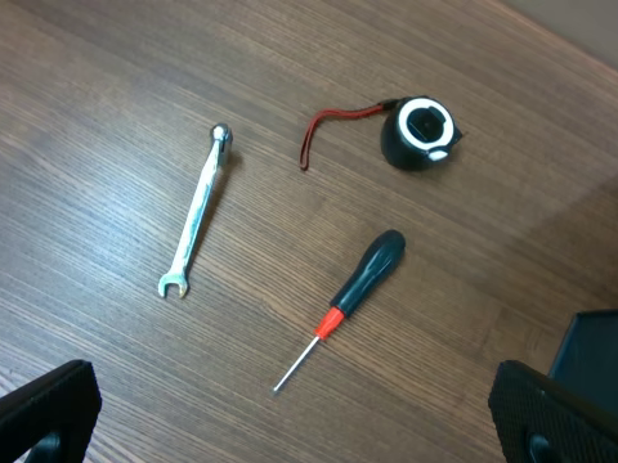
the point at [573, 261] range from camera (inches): 13.9
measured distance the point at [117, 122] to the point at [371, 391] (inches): 10.9
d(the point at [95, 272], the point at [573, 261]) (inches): 14.8
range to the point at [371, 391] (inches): 11.7
